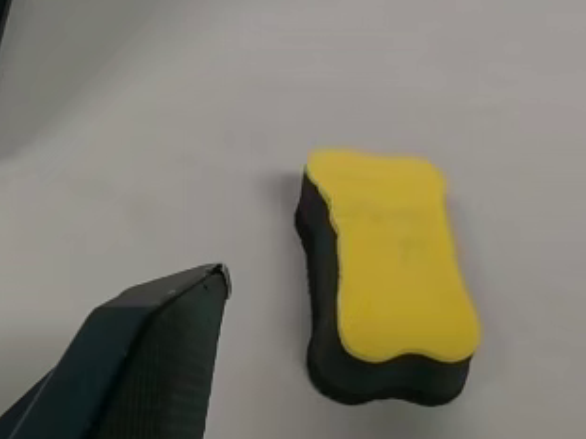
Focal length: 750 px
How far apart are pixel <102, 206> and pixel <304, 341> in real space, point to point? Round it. It's about 6 cm.
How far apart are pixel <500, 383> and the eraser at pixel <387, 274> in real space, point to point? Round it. It's about 4 cm.
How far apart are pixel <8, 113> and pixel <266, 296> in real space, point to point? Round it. It's about 9 cm.
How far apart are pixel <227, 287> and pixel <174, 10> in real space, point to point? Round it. It's about 17 cm.
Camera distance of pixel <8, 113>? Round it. Maybe 21 cm.
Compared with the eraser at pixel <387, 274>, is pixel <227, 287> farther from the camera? No.
